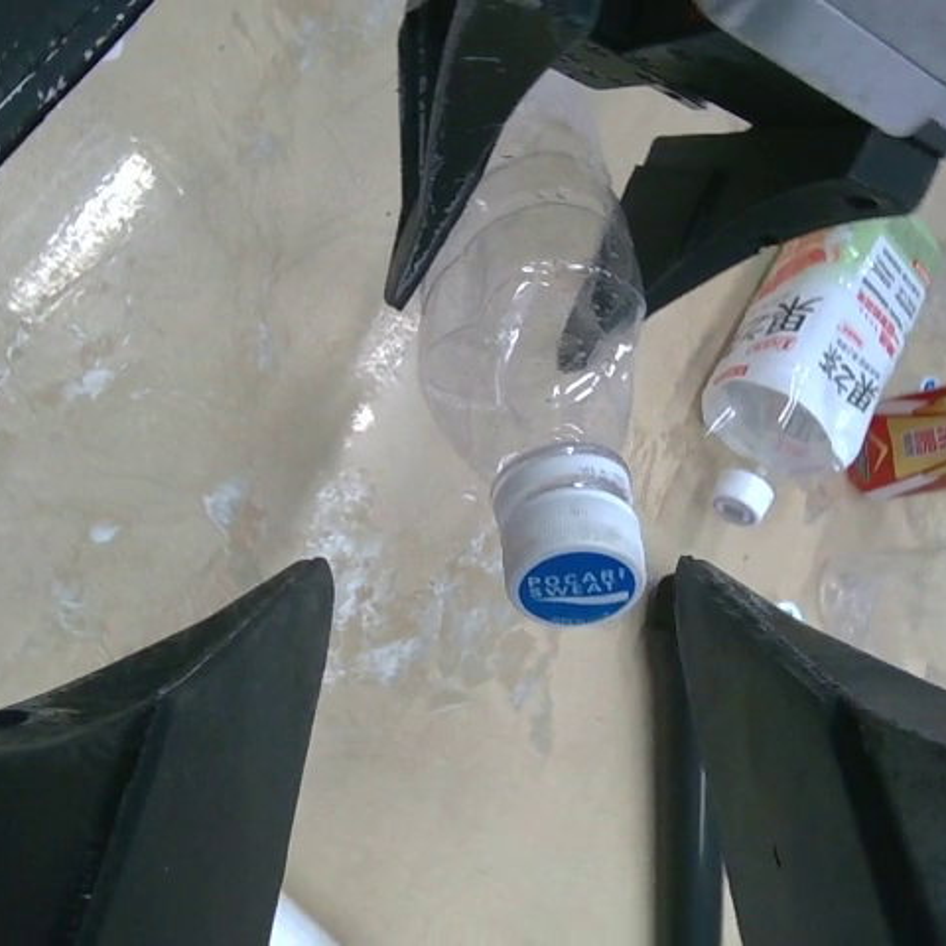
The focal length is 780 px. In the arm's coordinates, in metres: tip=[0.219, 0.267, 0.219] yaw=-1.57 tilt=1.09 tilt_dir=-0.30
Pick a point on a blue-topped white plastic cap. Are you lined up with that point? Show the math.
Blue-topped white plastic cap: at (572, 562)
Spot straight below the gripper: (263, 584)
Gap right in the picture ≈ 0.016 m
Gap up in the picture ≈ 0.003 m
Picture right, in the arm's axes = (cos(yaw), sin(yaw)) = (cos(-1.57), sin(-1.57)) = (0.001, -1.000)
Picture up, in the arm's axes = (-sin(yaw), cos(yaw)) = (1.000, 0.001)
Move = gap right * picture right + gap up * picture up = 0.016 * (0.001, -1.000) + 0.003 * (1.000, 0.001) = (0.003, -0.016) m
New position = tip + move = (0.219, 0.267) + (0.003, -0.016) = (0.222, 0.251) m
Length of the move = sqrt(0.003^2 + (-0.016)^2) = 0.016 m
Lined up (within 0.02 m)? 0.016 < 0.02, so yes
